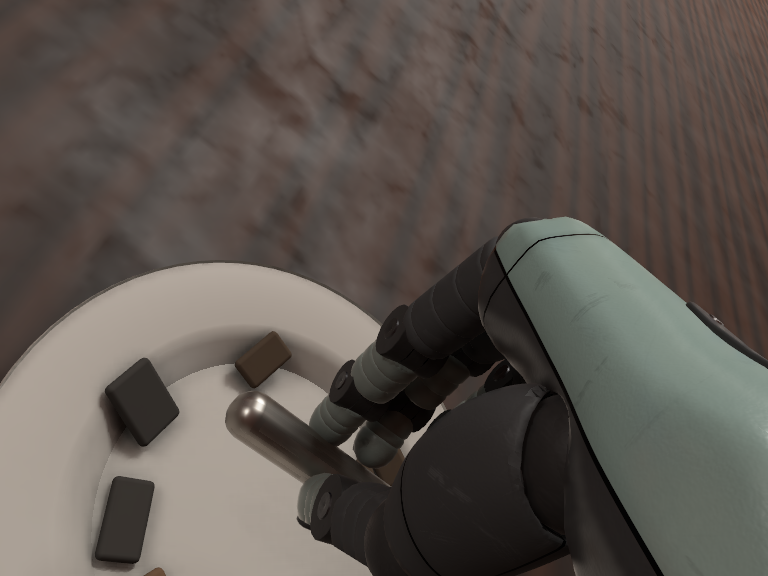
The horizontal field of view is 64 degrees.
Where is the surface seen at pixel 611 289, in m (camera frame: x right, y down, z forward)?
(0.039, 0.000, 0.107)

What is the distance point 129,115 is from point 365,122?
14.7 cm

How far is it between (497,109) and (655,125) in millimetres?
310

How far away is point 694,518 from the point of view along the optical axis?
2.76 inches

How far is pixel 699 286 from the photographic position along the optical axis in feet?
1.929

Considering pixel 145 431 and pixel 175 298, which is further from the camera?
pixel 175 298

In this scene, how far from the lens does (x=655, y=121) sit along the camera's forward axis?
2.332 feet

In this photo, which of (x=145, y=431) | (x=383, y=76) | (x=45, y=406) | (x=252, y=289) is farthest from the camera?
(x=383, y=76)

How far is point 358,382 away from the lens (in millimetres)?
178

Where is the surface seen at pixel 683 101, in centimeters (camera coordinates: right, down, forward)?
(39.3, -24.5, 81.3)

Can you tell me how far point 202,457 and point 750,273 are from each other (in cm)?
66.9

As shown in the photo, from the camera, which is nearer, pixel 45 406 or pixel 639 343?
pixel 639 343

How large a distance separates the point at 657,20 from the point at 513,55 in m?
0.491

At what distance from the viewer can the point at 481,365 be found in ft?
0.617

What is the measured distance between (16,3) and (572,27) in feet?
1.868

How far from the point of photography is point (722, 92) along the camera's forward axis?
0.963 m

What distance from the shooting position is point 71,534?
0.187 m

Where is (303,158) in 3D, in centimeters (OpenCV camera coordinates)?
(-4.3, -7.0, 33.3)

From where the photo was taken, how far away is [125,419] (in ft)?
0.682

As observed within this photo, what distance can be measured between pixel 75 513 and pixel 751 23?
5.448 ft

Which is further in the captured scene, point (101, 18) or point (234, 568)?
point (101, 18)

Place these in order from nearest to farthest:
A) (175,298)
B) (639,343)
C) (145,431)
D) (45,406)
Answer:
(639,343) → (45,406) → (145,431) → (175,298)

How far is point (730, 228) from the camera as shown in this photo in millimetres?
714
